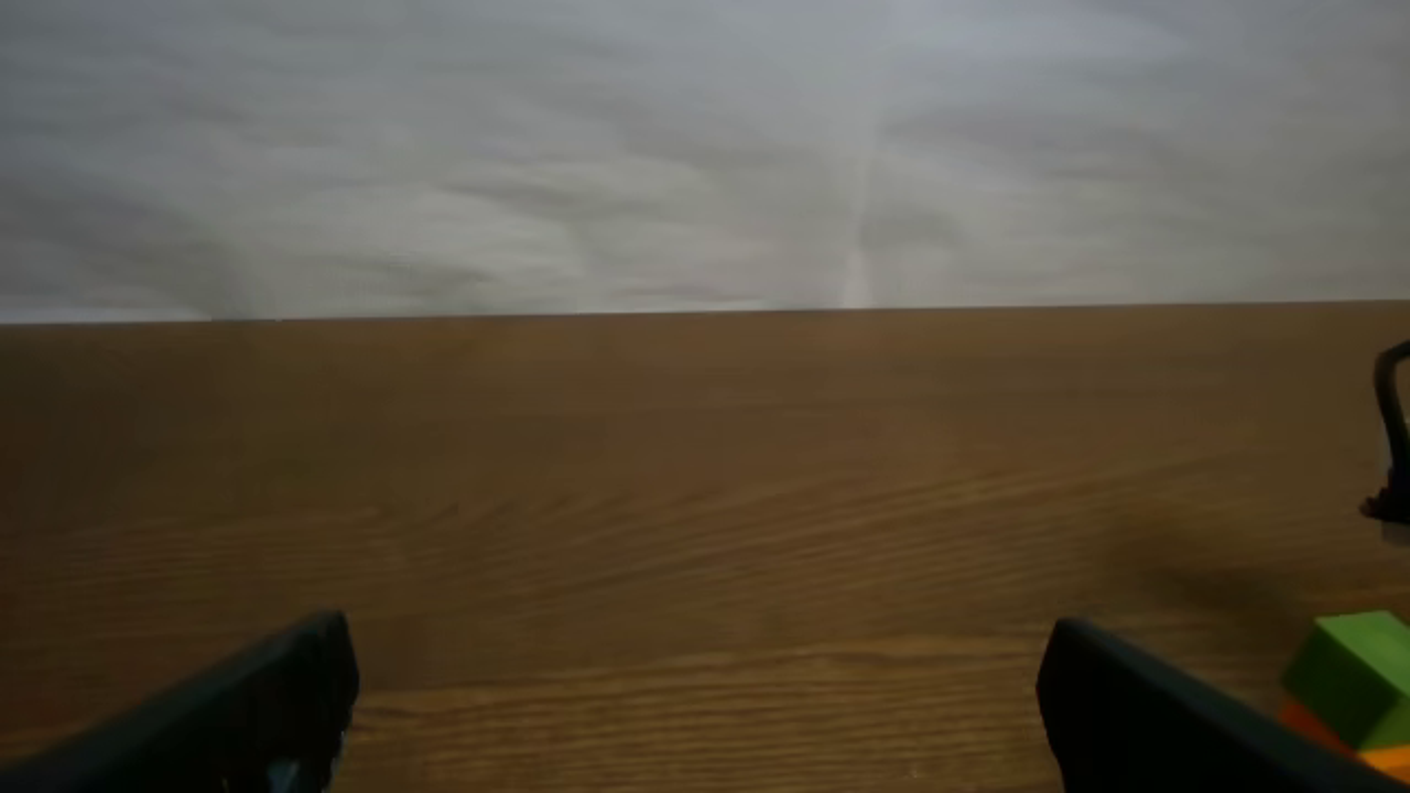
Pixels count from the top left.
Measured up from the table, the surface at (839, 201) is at 10.3 centimeters.
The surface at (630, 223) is 8.2 centimeters above the table.
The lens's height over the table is 25.5 centimeters.
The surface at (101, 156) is 13.3 centimeters above the table.
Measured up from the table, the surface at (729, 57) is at 21.4 centimeters.
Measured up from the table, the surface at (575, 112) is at 17.0 centimeters.
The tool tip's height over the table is 17.7 centimeters.
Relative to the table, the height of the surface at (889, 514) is 0.0 centimeters.
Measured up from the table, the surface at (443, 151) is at 13.9 centimeters.
